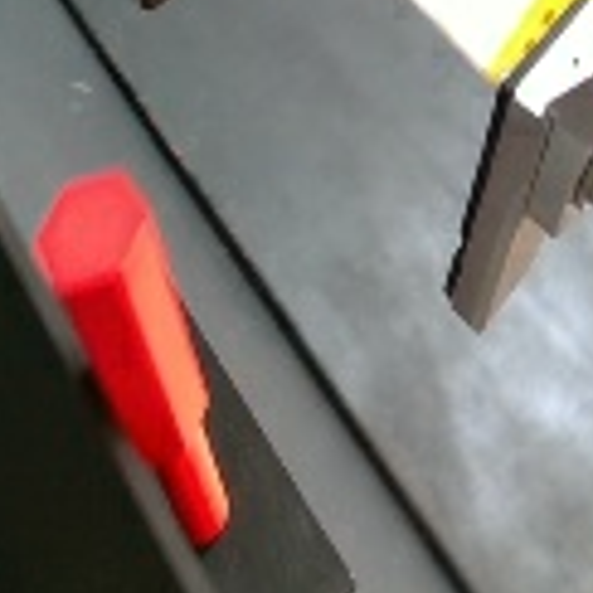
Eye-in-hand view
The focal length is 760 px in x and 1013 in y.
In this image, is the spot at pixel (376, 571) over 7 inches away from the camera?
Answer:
Yes.
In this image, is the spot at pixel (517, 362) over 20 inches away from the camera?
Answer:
No.
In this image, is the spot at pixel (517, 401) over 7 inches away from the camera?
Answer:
Yes.
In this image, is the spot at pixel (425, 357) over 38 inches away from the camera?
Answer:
No.
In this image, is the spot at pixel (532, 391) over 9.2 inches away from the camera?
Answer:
Yes.
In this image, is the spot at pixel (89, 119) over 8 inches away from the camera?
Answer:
Yes.
